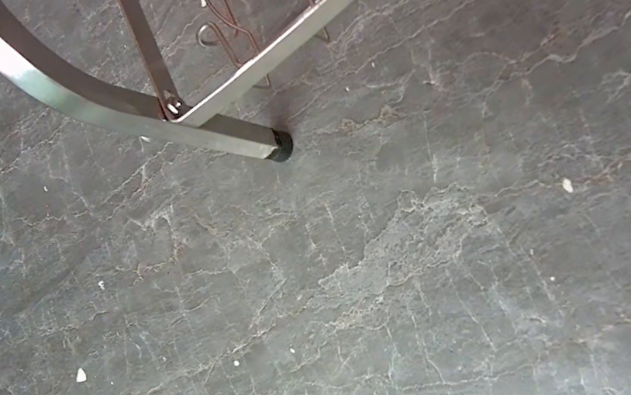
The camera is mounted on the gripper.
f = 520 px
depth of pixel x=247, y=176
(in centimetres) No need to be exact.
About 31 centimetres from the camera.
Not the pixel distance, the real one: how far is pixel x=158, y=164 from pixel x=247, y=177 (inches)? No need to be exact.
About 3 inches apart.
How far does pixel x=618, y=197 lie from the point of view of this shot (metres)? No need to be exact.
Pixel x=618, y=197 sits about 0.21 metres away.
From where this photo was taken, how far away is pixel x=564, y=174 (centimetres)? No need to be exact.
Depth: 22 centimetres.
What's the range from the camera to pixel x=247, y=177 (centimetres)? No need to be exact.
About 31 centimetres.
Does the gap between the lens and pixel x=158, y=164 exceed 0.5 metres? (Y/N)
N.
